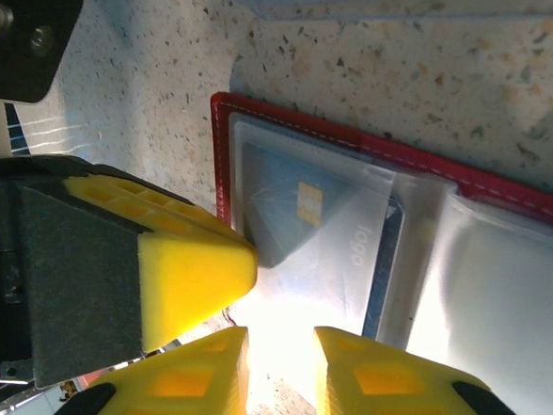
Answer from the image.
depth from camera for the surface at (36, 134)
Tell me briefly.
The distance between the lens and the surface at (36, 134) is 42.6 cm.

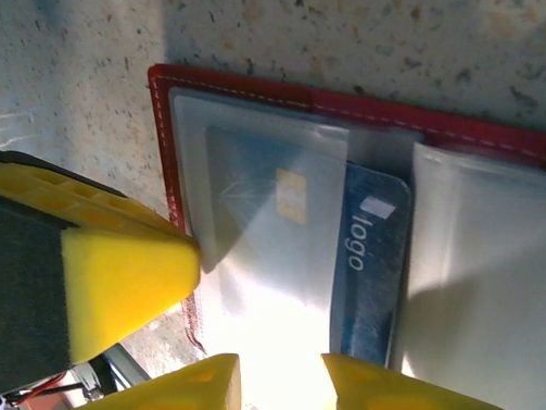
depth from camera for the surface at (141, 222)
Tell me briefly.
The distance between the lens and the surface at (141, 222) is 12.1 cm.

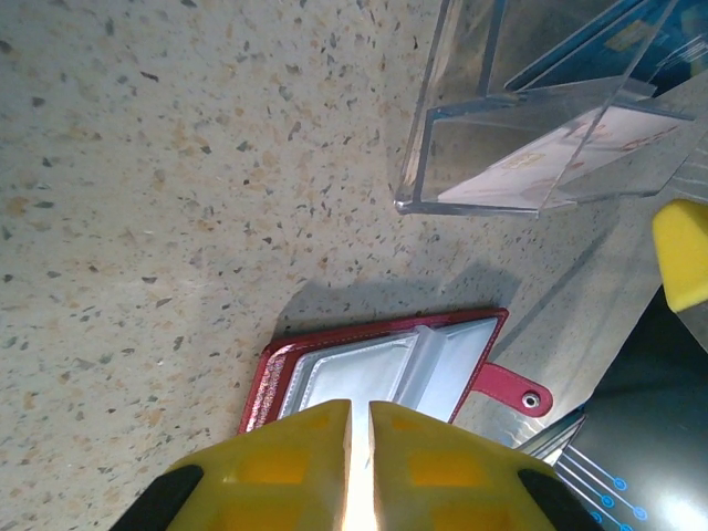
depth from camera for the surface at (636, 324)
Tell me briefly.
The distance between the lens and the surface at (636, 324) is 63.4 cm.

